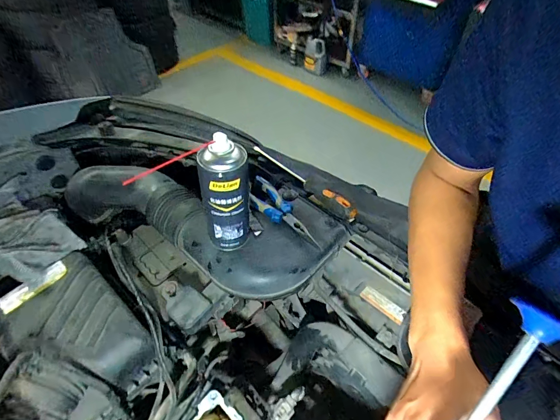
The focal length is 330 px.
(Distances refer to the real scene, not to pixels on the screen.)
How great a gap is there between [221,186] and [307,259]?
18.6 centimetres

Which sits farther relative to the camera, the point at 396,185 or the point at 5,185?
the point at 396,185

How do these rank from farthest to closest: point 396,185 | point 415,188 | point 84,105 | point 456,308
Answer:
point 396,185
point 84,105
point 415,188
point 456,308

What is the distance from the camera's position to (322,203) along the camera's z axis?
1.905 feet

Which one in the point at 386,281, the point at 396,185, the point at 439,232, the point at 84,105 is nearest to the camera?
the point at 439,232

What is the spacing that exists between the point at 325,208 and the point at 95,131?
469 mm

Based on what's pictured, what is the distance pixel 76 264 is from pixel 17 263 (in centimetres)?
7.9

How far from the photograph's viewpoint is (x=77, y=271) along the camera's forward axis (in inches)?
21.37

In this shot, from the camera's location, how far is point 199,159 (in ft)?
1.326

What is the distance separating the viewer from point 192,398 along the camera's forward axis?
51.7 centimetres

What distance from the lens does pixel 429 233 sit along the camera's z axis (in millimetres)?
405

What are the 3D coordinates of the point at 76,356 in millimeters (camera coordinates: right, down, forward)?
(-282, 203, 453)

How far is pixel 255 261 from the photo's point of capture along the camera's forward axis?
0.495 metres

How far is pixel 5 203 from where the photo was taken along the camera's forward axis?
1.893ft

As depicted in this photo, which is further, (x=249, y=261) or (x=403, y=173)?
(x=403, y=173)

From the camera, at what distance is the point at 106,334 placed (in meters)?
0.474

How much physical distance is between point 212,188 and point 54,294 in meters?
0.327

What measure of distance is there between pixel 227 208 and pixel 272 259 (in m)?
0.116

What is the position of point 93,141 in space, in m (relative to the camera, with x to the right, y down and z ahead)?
(-0.372, -0.137, 0.650)

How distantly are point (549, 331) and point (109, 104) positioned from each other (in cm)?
76.9

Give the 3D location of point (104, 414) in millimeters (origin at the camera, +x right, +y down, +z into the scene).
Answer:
(-269, 313, 499)

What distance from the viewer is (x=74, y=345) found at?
46.0 cm

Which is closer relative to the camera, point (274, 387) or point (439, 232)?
point (439, 232)
